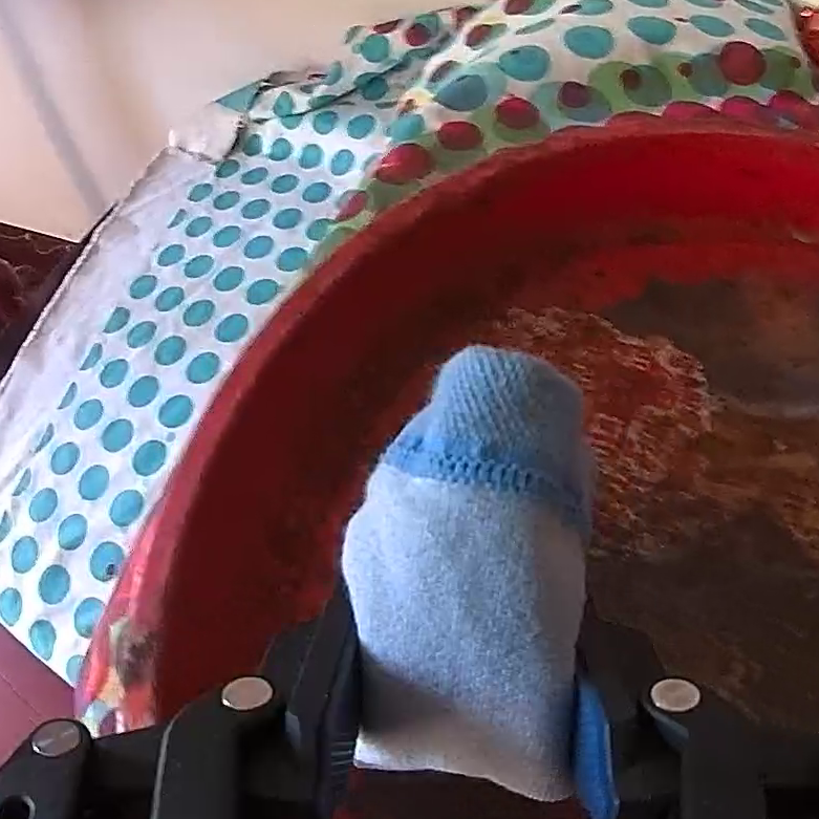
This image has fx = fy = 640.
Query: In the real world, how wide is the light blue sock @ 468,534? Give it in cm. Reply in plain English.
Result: The width across the light blue sock @ 468,534 works out to 3.6 centimeters.
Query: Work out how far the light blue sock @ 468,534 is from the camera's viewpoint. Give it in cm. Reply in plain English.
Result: Looking through the camera, the light blue sock @ 468,534 is about 8.6 centimeters away.
